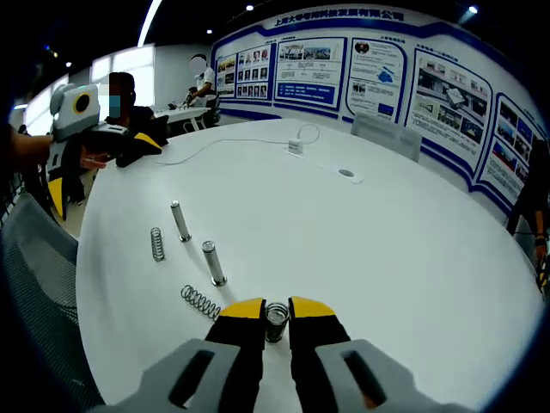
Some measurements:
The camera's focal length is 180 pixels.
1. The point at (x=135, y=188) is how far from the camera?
~32 cm
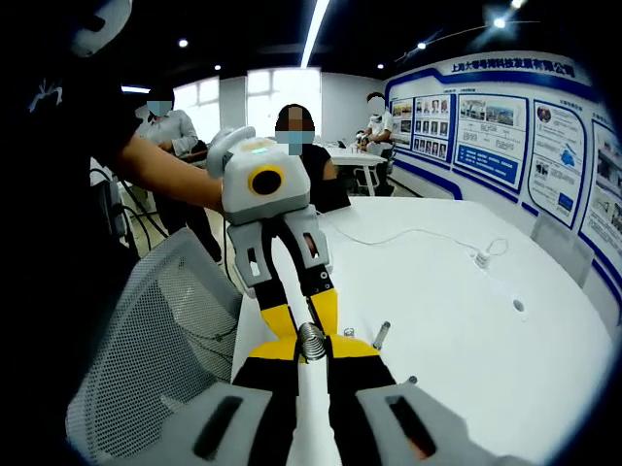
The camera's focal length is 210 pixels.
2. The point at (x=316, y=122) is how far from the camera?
~405 cm
